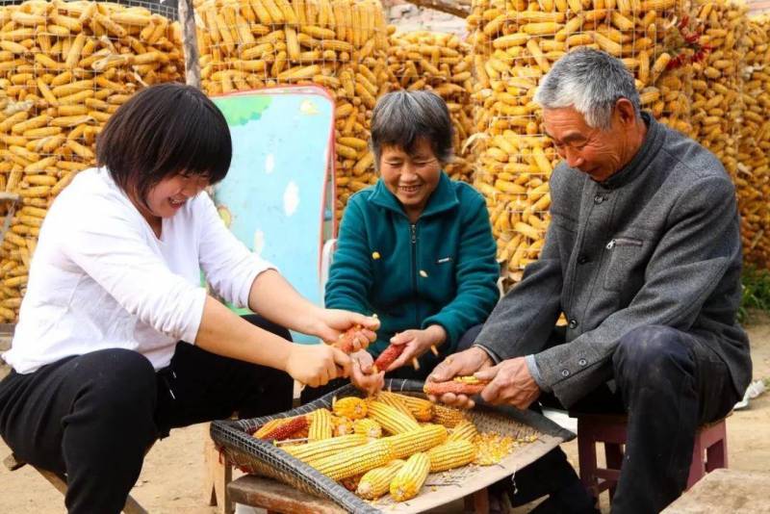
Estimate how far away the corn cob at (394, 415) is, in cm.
335.7
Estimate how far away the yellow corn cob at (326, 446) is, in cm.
304.3
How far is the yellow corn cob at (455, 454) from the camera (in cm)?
315.8
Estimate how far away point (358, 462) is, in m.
3.008
